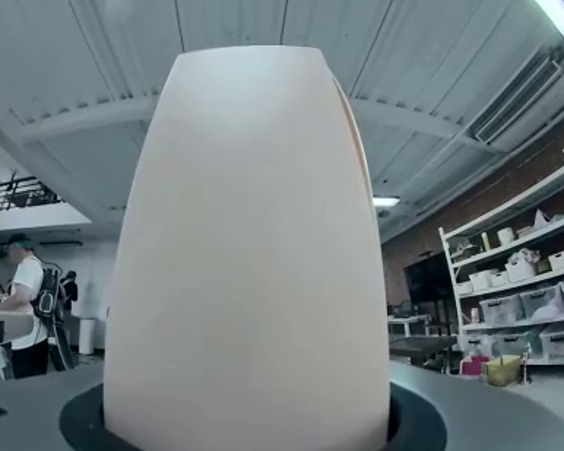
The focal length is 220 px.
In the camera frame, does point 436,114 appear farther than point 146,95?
Yes

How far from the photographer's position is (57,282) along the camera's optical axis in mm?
1040

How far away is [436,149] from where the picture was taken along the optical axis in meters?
2.77

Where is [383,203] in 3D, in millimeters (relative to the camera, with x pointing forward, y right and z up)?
(3196, 1507, 333)

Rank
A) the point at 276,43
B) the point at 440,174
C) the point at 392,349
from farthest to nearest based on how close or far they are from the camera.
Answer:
the point at 440,174
the point at 392,349
the point at 276,43

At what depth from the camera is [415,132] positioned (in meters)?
2.46

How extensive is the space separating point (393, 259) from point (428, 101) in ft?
11.69

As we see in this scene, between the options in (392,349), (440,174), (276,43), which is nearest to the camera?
(276,43)

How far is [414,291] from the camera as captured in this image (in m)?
3.85

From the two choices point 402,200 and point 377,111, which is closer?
point 377,111

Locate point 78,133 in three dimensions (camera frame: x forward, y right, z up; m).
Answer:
(1.682, -2.125, 1.048)

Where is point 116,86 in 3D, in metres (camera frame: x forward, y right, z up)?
(1.423, -1.380, 1.250)

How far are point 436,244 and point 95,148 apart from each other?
213.00 inches

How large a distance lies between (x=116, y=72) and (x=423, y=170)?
364.0 centimetres

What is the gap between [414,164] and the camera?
3.06 m

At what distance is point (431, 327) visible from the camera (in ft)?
10.96

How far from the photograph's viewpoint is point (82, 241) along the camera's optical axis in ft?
12.39

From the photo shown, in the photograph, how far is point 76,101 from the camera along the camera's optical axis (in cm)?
137.8

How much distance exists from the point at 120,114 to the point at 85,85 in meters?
0.45

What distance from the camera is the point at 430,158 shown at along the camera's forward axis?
2.94 m

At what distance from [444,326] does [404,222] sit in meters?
2.25

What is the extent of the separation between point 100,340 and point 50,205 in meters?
2.93

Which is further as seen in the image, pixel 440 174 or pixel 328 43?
pixel 440 174
